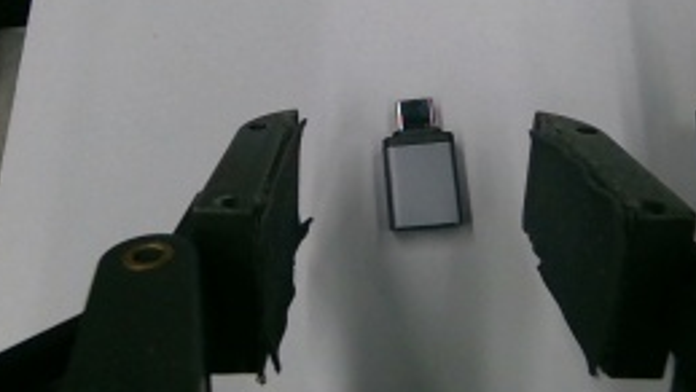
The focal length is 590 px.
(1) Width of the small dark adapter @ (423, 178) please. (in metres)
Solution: The small dark adapter @ (423, 178) is approximately 0.014 m in width.
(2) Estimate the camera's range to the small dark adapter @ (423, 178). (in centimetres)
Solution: From where the picture was taken, the small dark adapter @ (423, 178) is about 11.4 cm away.
